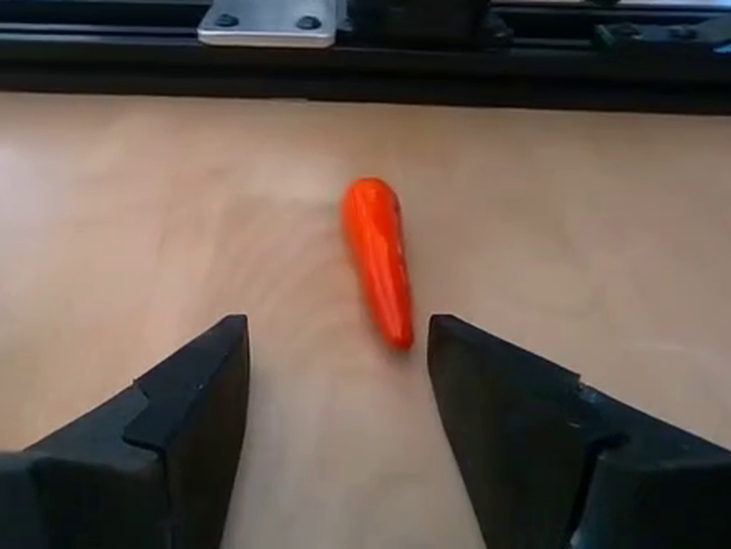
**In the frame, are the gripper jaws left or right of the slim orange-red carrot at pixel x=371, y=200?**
left

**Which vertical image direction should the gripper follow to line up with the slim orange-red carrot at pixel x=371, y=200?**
up

